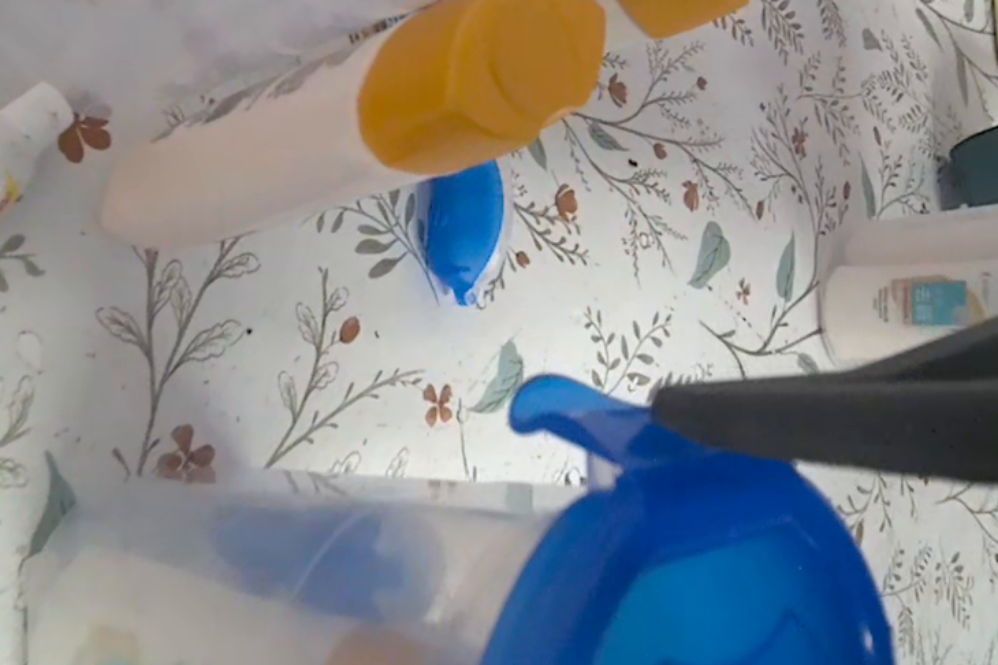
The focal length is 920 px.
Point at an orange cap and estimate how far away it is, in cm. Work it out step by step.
Location: (486, 63)
Opposite edges: (359, 123), (604, 25)
Size in the image = sqrt((604 - 359)^2 + (123 - 25)^2) = 264 px
True size ≈ 4.0 cm
Distance = focal length * true size / size in the image = 920 * 4.0 / 264 = 13.9 cm
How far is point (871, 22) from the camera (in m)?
0.456
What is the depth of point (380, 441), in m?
0.253
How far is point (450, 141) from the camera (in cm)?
13.6
